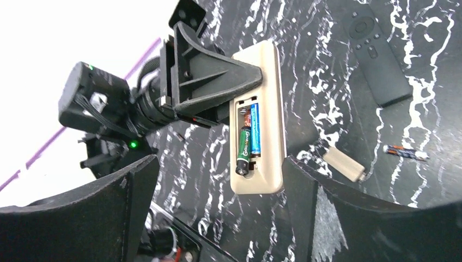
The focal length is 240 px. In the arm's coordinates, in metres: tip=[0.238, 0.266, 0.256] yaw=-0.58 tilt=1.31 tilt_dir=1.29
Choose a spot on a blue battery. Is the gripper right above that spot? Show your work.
Blue battery: at (254, 131)
Spot straight below the gripper: (262, 168)
Gap right in the picture ≈ -0.004 m
Gap up in the picture ≈ 0.030 m
Picture right, in the arm's axes = (cos(yaw), sin(yaw)) = (cos(-0.58), sin(-0.58)) = (0.836, -0.548)
Picture up, in the arm's axes = (-sin(yaw), cos(yaw)) = (0.548, 0.836)
Move = gap right · picture right + gap up · picture up = -0.004 · (0.836, -0.548) + 0.030 · (0.548, 0.836) = (0.013, 0.027) m
Goal = tip + move = (0.238, 0.266) + (0.013, 0.027) = (0.251, 0.293) m
Distance to move = √(0.013² + 0.027²) = 0.030 m
Lined up (within 0.02 m)? 0.030 ≥ 0.02, so no
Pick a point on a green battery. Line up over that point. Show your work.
Green battery: at (244, 150)
Spot straight below the gripper: (262, 168)
Gap right in the picture ≈ -0.011 m
Gap up in the picture ≈ 0.015 m
Picture right, in the arm's axes = (cos(yaw), sin(yaw)) = (cos(-0.58), sin(-0.58)) = (0.836, -0.548)
Picture up, in the arm's axes = (-sin(yaw), cos(yaw)) = (0.548, 0.836)
Move = gap right · picture right + gap up · picture up = -0.011 · (0.836, -0.548) + 0.015 · (0.548, 0.836) = (-0.001, 0.019) m
Goal = tip + move = (0.238, 0.266) + (-0.001, 0.019) = (0.237, 0.285) m
Distance to move = √((-0.001)² + 0.019²) = 0.019 m
Lined up already (within 0.02 m)? 0.019 < 0.02, so yes
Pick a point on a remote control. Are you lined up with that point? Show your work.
Remote control: at (271, 120)
Spot straight below the gripper: (262, 168)
Gap right in the picture ≈ 0.008 m
Gap up in the picture ≈ 0.037 m
Picture right, in the arm's axes = (cos(yaw), sin(yaw)) = (cos(-0.58), sin(-0.58)) = (0.836, -0.548)
Picture up, in the arm's axes = (-sin(yaw), cos(yaw)) = (0.548, 0.836)
Move = gap right · picture right + gap up · picture up = 0.008 · (0.836, -0.548) + 0.037 · (0.548, 0.836) = (0.027, 0.027) m
Goal = tip + move = (0.238, 0.266) + (0.027, 0.027) = (0.265, 0.293) m
Distance to move = √(0.027² + 0.027²) = 0.038 m
Lined up (within 0.02 m)? 0.038 ≥ 0.02, so no
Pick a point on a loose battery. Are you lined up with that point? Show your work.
Loose battery: at (406, 152)
Spot straight below the gripper: (262, 168)
Gap right in the picture ≈ 0.061 m
Gap up in the picture ≈ 0.031 m
Picture right, in the arm's axes = (cos(yaw), sin(yaw)) = (cos(-0.58), sin(-0.58)) = (0.836, -0.548)
Picture up, in the arm's axes = (-sin(yaw), cos(yaw)) = (0.548, 0.836)
Move = gap right · picture right + gap up · picture up = 0.061 · (0.836, -0.548) + 0.031 · (0.548, 0.836) = (0.068, -0.008) m
Goal = tip + move = (0.238, 0.266) + (0.068, -0.008) = (0.306, 0.258) m
Distance to move = √(0.068² + (-0.008)²) = 0.068 m
Lined up (within 0.02 m)? 0.068 ≥ 0.02, so no
